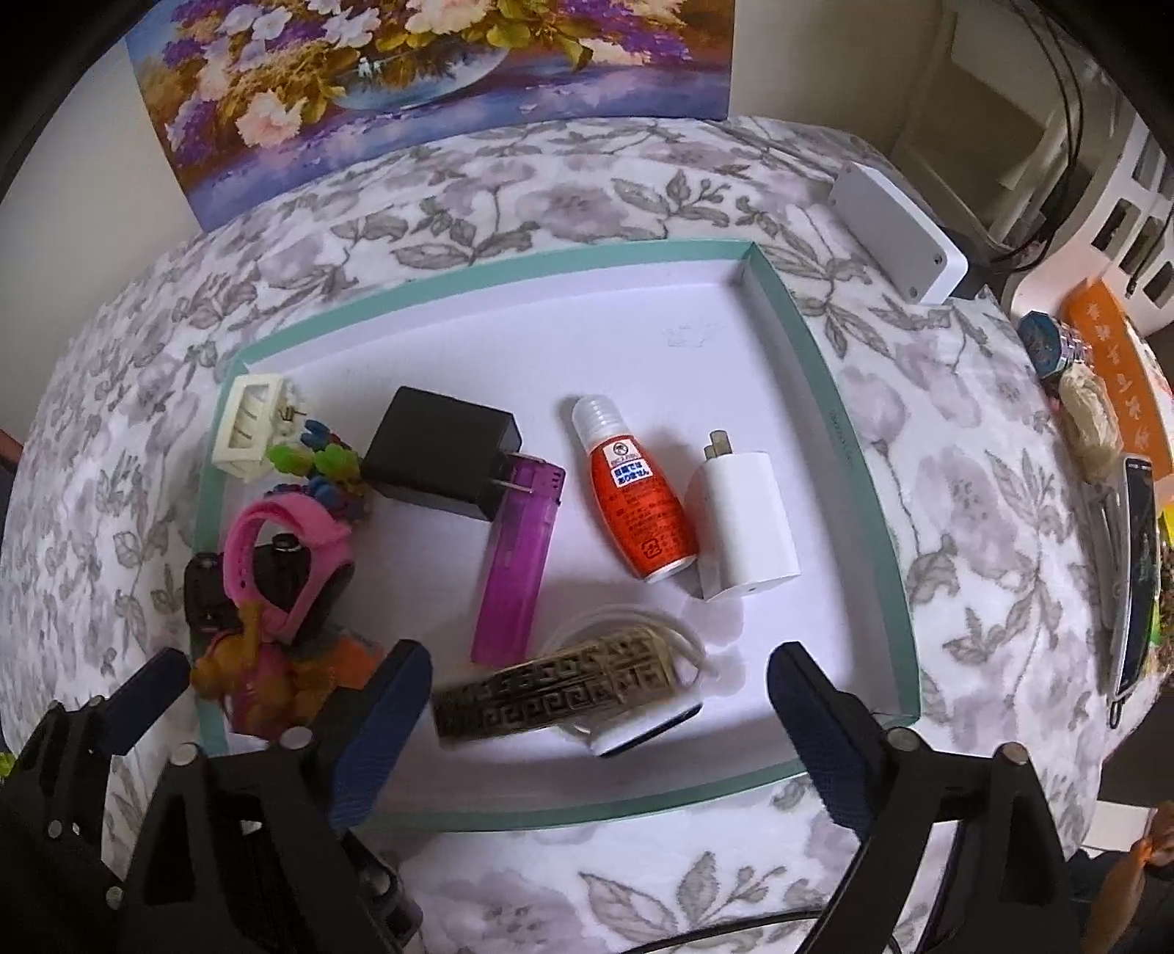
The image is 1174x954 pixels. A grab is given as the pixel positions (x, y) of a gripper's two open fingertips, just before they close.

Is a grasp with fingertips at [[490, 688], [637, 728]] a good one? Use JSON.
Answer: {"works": false, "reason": "too_narrow"}

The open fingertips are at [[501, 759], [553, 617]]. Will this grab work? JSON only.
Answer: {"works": true}

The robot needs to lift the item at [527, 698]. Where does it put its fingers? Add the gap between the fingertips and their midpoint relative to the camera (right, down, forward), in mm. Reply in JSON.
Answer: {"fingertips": [[537, 627], [597, 785]], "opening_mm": 61, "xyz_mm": [-10, 66, 146]}

